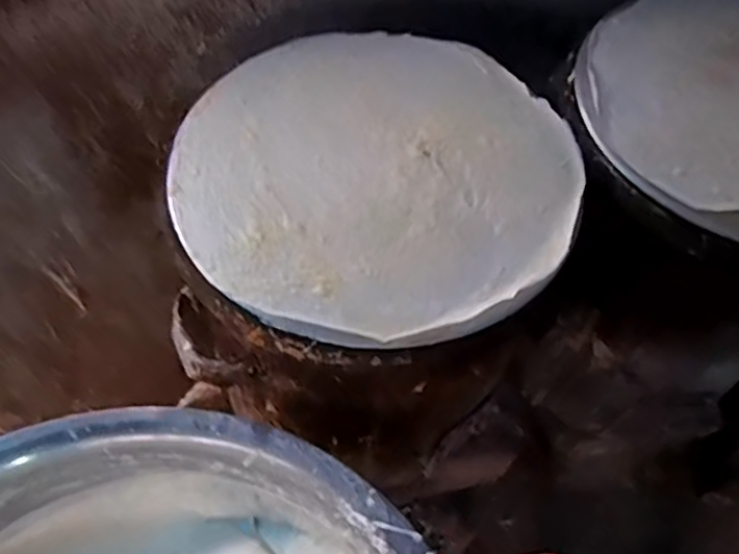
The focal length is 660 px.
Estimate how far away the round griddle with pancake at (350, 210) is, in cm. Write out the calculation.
Edge pixels: (165, 190), (584, 190)
True size ≈ 38.9 cm
Apparent size = 584 - 165 = 419 px
Distance from the camera = focal length · true size / apparent size = 660 · 38.9 / 419 = 61.3 cm
